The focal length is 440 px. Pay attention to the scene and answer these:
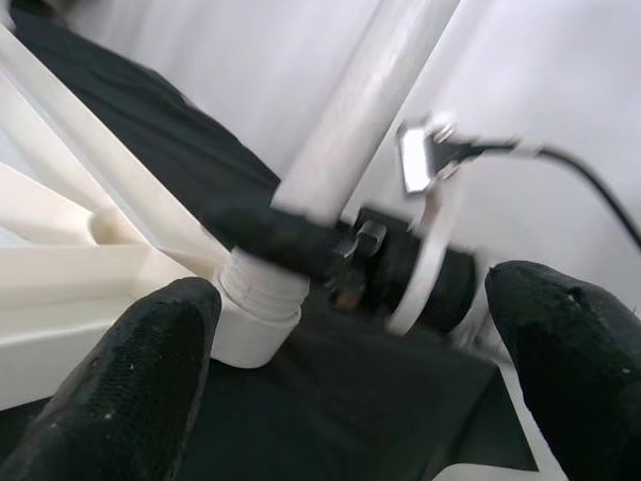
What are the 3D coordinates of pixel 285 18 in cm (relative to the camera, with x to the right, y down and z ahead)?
(-5.2, -33.4, 66.2)

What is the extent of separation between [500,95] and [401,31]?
31.9cm

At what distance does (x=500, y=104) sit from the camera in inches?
18.15

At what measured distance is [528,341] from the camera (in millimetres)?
81

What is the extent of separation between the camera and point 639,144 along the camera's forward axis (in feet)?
1.275

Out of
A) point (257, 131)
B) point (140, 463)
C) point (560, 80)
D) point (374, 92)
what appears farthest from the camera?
point (257, 131)

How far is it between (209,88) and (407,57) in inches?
24.90

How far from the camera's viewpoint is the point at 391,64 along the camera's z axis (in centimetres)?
19.4

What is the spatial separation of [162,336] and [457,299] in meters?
0.172

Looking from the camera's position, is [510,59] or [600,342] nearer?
[600,342]

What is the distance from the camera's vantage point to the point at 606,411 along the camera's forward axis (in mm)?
63

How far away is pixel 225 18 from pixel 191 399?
0.793 m

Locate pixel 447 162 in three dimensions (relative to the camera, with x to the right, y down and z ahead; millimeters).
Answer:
(60, -37, 208)

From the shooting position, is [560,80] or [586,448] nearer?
[586,448]

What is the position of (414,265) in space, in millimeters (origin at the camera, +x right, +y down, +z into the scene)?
(45, 12, 211)

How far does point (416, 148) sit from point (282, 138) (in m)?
0.460

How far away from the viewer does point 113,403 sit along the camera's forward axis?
0.061 metres

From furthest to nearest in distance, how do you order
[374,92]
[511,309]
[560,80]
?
1. [560,80]
2. [374,92]
3. [511,309]

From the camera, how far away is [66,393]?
6.2 cm

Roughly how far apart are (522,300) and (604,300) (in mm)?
15

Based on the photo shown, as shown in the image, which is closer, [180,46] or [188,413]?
[188,413]

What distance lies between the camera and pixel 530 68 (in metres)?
0.447

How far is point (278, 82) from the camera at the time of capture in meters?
0.662
